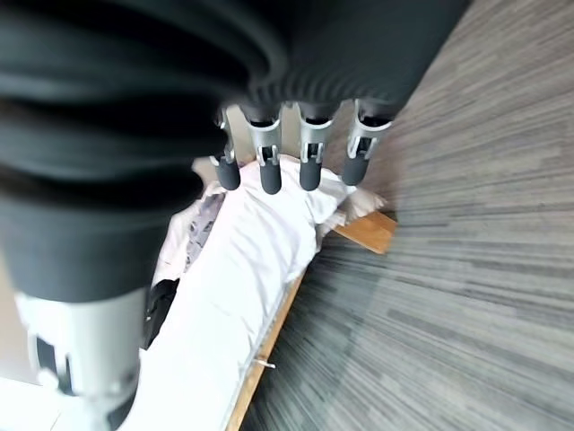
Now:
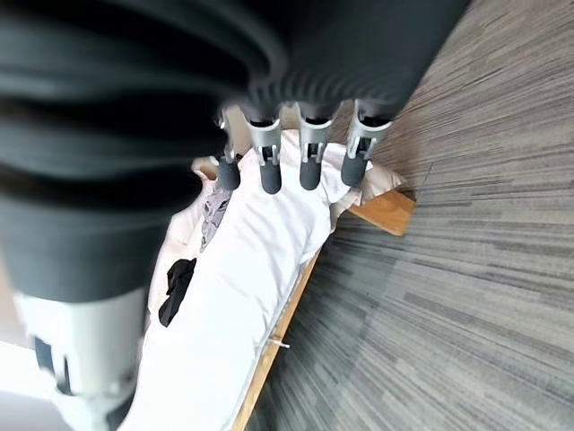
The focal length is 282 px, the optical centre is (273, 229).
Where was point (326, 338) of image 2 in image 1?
[311, 356]
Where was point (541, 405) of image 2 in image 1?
[519, 416]
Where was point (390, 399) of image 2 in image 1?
[376, 414]
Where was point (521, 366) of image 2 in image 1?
[500, 379]
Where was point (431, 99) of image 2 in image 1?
[411, 127]
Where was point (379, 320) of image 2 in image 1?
[364, 336]
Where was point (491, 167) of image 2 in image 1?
[467, 191]
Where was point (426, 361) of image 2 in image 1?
[410, 376]
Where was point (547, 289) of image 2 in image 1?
[521, 305]
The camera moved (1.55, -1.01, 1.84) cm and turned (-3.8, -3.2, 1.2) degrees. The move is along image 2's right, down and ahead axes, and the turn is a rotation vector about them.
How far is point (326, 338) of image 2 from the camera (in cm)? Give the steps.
In image 1: (311, 356)
Lens distortion: small
Without the rotation = (311, 356) rotated by (3.8, 3.2, -1.2) degrees = (328, 334)
Shift in y = 334 − 338 = -4 px, too small to triangulate
Estimated depth ≈ 108.9 cm
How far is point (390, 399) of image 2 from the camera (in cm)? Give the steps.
In image 1: (376, 414)
Lens distortion: small
Without the rotation = (376, 414) rotated by (3.8, 3.2, -1.2) degrees = (393, 390)
Shift in y = 390 − 399 = -9 px, too small to triangulate
Estimated depth ≈ 76.0 cm
